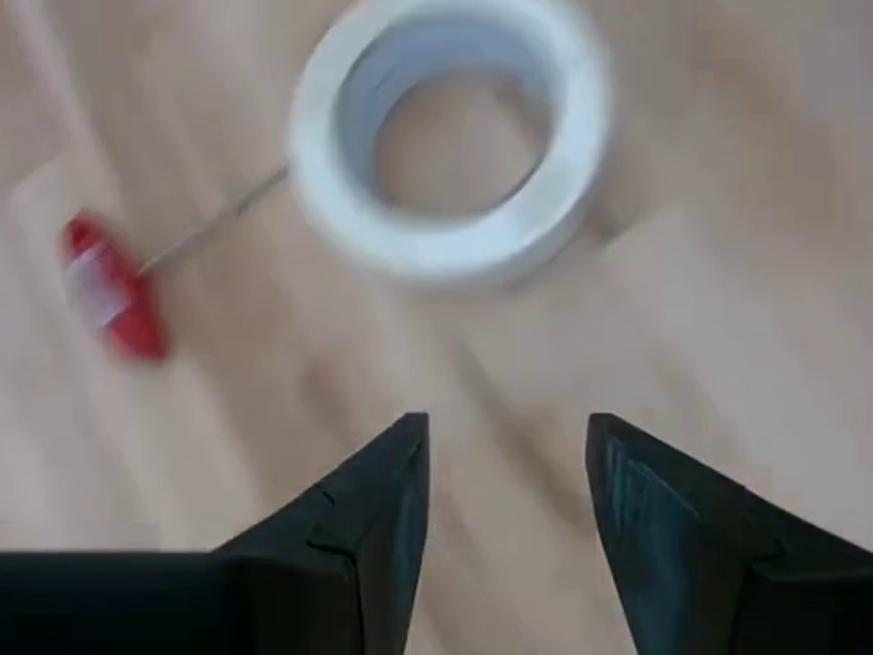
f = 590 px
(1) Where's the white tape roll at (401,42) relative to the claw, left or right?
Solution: Left.
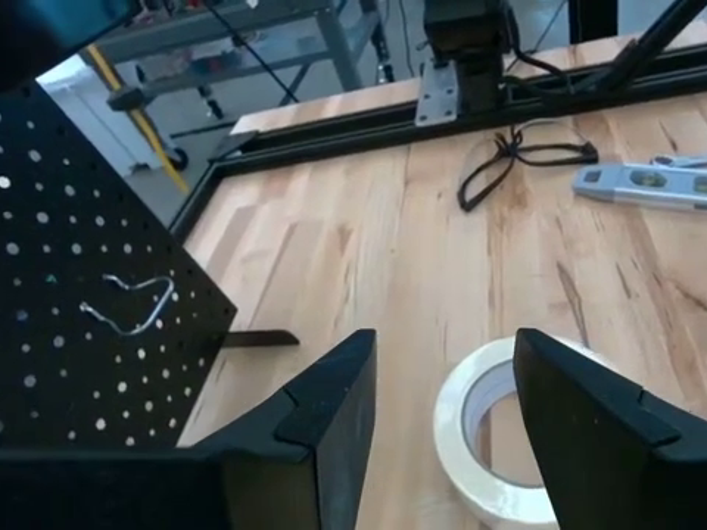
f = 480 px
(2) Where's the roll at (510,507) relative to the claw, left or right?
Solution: Right.
